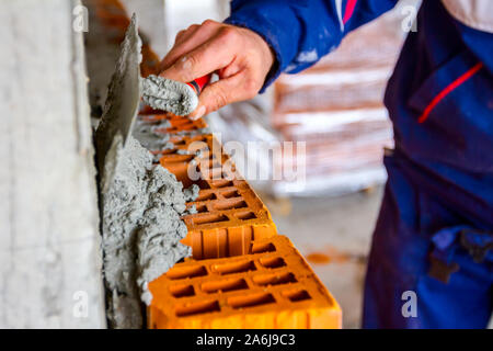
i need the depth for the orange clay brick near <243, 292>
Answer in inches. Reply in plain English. About 21.5 in from the camera.
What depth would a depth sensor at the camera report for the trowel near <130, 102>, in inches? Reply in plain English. The camera is 21.3 in from the trowel near <130, 102>.
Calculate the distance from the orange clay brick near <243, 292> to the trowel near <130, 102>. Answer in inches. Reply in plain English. Looks like 6.3 in.
